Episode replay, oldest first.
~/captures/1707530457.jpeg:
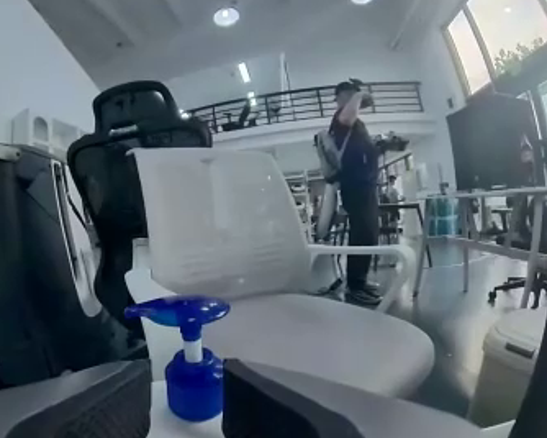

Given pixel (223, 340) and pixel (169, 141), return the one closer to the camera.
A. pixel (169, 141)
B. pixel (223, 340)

B

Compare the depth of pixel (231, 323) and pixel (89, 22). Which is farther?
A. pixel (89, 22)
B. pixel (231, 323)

A

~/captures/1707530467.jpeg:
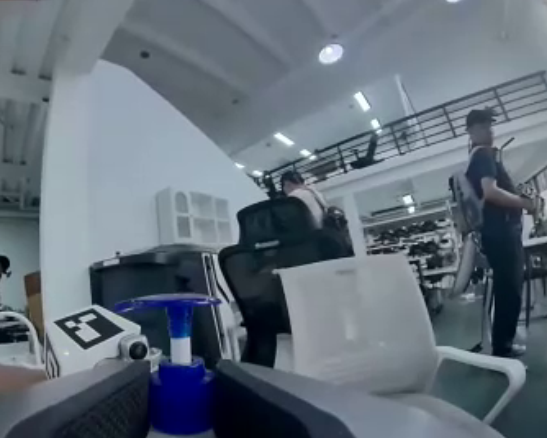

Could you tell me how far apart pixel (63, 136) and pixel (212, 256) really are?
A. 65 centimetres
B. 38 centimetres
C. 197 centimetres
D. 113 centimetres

D

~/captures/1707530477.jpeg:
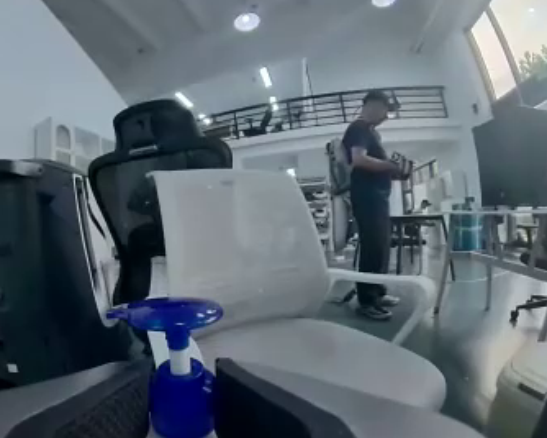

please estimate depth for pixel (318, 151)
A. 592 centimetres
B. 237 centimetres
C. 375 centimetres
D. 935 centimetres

A

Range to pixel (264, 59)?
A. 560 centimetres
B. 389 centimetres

A

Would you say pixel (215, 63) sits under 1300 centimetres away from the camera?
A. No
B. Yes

B

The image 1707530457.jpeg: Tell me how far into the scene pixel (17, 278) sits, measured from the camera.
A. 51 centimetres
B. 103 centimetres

A

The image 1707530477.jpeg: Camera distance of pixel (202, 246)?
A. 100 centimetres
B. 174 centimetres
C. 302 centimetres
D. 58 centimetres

D

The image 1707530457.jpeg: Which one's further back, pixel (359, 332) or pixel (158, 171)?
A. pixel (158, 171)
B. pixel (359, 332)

A

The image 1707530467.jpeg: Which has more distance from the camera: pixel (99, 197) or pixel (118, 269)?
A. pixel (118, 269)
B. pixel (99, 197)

B

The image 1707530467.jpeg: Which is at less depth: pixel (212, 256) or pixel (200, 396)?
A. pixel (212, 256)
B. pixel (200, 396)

B

